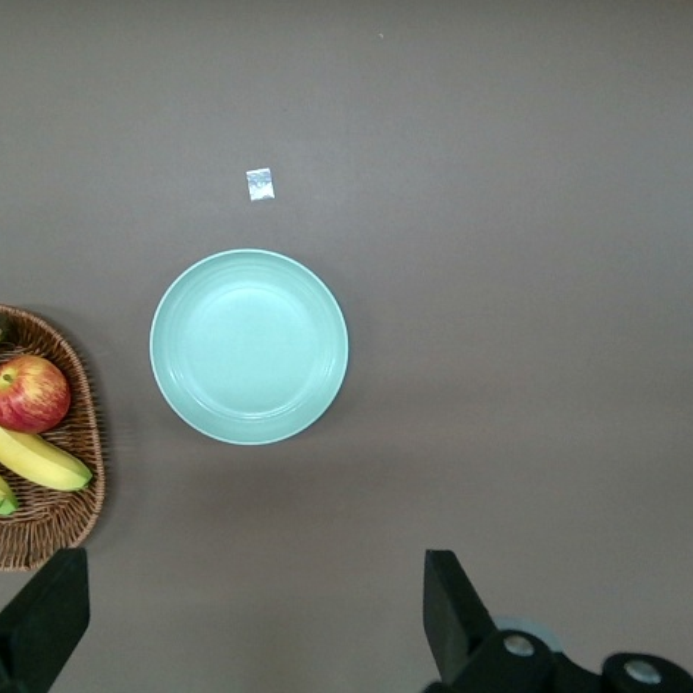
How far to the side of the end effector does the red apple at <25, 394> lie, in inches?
Best guess: 9.5 inches left.

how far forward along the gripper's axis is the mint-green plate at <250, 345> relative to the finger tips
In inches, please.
Approximately 16.9 inches.

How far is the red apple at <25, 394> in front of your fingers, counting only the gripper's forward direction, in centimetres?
Around 36.4 centimetres forward.

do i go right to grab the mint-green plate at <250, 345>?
No

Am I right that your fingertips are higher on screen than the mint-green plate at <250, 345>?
No.

